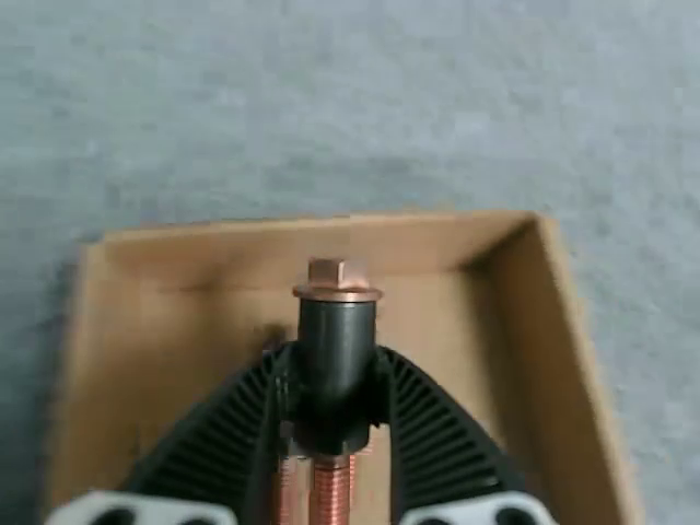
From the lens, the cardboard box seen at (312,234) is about 173mm away.
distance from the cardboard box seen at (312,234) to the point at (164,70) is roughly 139mm
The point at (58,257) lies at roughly 198mm from the camera.
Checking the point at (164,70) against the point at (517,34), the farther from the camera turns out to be the point at (517,34).
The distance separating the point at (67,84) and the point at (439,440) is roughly 243mm.
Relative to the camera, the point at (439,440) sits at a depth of 93mm.
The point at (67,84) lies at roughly 237mm from the camera.
